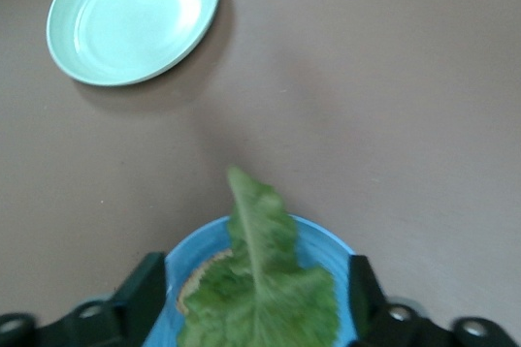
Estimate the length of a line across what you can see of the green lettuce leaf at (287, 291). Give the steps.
Actual size ≈ 10.0 cm
Edge pixels: (211, 265), (337, 308)
Apparent size = √((337 − 211)² + (308 − 265)²) = 133 px
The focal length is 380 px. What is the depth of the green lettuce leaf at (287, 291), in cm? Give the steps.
Distance = focal length × actual size ÷ apparent size = 380 × 10.0 ÷ 133 = 28.6 cm
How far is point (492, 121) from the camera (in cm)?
31.5
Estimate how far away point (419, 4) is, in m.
0.364
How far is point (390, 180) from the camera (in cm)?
31.3
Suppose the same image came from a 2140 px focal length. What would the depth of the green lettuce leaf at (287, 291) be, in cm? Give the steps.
Distance = focal length × actual size ÷ apparent size = 2140 × 10.0 ÷ 133 = 160.9 cm
